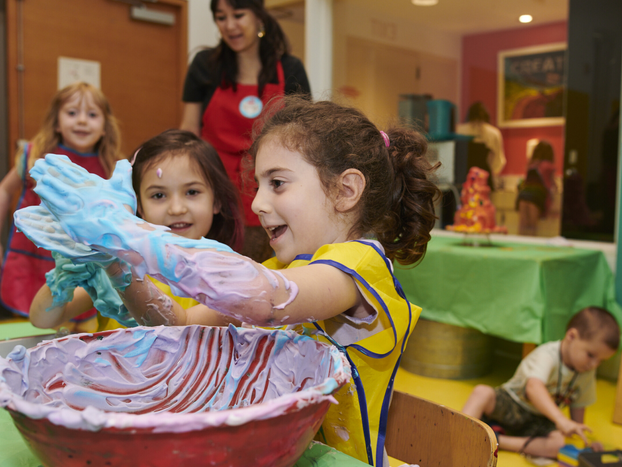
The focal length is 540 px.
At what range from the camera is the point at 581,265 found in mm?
2360

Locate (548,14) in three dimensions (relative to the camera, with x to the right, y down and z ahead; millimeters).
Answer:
(1244, -1146, 2843)

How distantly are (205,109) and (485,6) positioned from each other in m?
1.93

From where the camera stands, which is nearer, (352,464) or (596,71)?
(352,464)

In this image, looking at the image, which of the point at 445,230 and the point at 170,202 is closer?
the point at 170,202

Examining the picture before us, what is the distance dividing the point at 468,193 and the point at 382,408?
80.1 inches

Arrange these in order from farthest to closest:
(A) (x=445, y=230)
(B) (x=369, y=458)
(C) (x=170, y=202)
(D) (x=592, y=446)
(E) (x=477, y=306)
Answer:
(A) (x=445, y=230)
(E) (x=477, y=306)
(D) (x=592, y=446)
(C) (x=170, y=202)
(B) (x=369, y=458)

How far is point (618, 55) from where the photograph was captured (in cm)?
247

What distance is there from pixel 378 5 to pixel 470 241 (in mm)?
1695

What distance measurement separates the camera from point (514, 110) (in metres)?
3.02

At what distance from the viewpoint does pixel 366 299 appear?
2.35ft

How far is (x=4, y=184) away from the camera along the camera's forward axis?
2193 mm

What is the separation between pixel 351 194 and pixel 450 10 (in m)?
2.78

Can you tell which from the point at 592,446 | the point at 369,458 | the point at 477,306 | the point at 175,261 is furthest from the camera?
the point at 477,306

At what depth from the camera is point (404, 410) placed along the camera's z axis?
2.68 ft

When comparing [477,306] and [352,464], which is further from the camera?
[477,306]

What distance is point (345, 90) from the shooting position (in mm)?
3574

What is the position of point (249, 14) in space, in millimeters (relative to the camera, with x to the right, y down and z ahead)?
(-206, -735, 1831)

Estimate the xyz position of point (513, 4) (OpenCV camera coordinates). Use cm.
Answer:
(111, -126, 298)

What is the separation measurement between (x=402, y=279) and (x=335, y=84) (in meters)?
1.61

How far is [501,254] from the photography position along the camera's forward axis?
2.24 meters

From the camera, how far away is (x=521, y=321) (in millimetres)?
2148

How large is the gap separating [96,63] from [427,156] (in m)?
3.11
